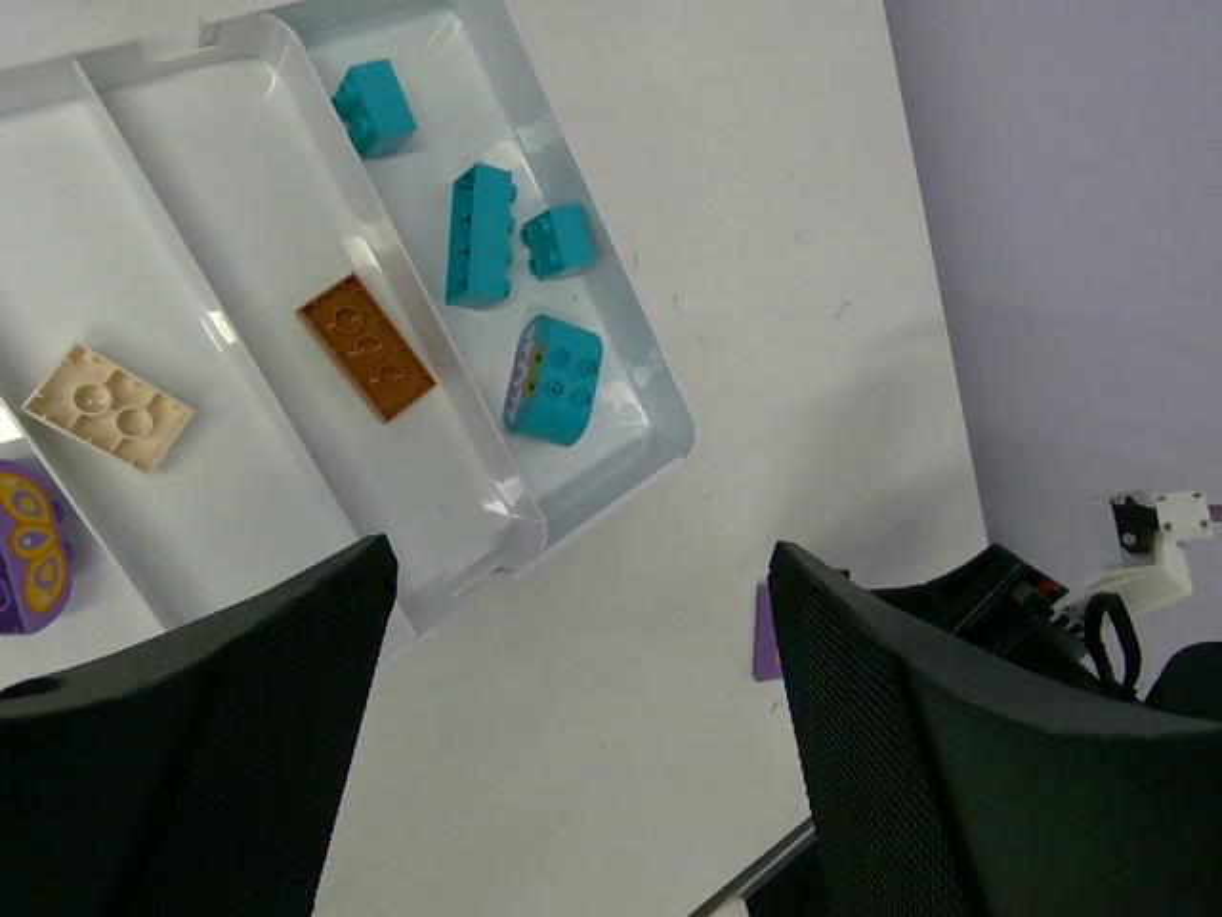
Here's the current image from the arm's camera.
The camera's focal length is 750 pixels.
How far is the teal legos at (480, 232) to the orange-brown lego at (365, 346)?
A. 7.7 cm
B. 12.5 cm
A
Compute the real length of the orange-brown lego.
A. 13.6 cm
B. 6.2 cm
B
